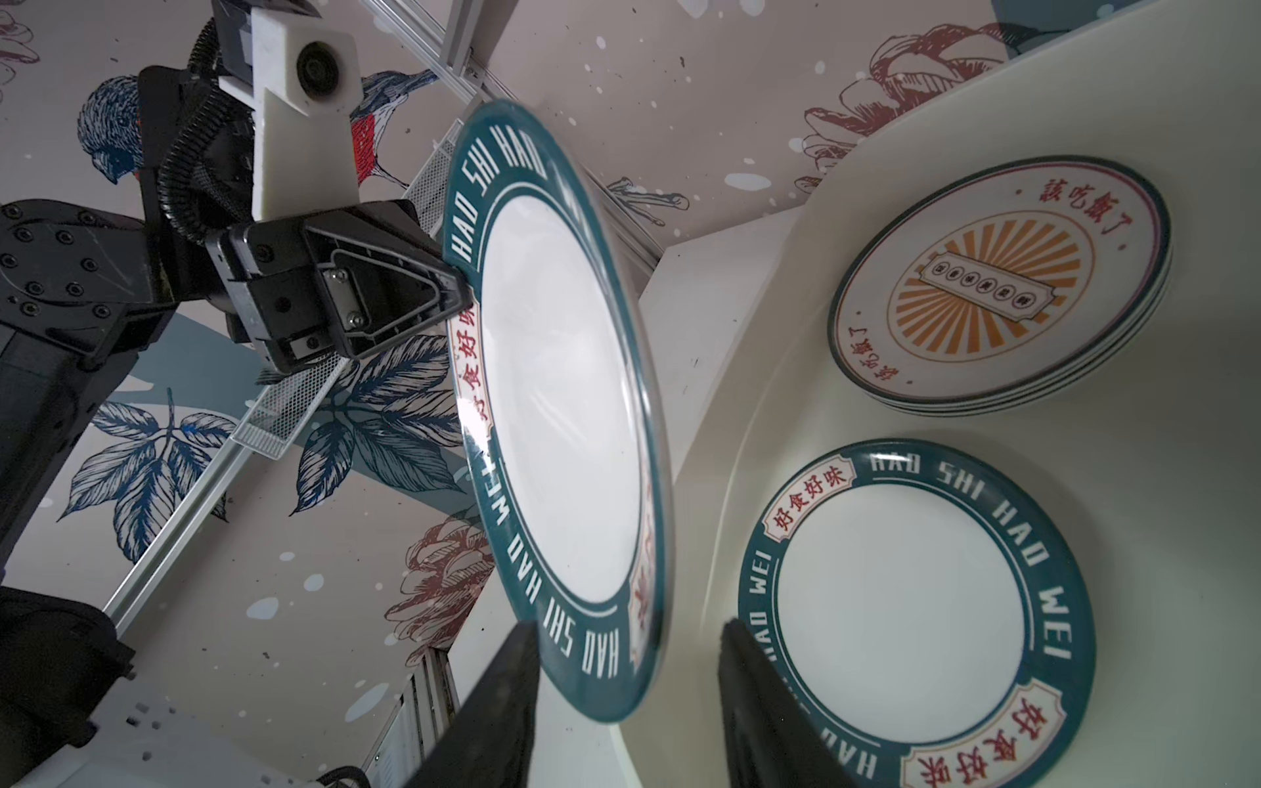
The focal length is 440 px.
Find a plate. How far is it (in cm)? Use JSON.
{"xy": [558, 398], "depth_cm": 16.2}
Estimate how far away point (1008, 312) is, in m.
0.27
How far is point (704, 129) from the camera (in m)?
0.55
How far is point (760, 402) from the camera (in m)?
0.36
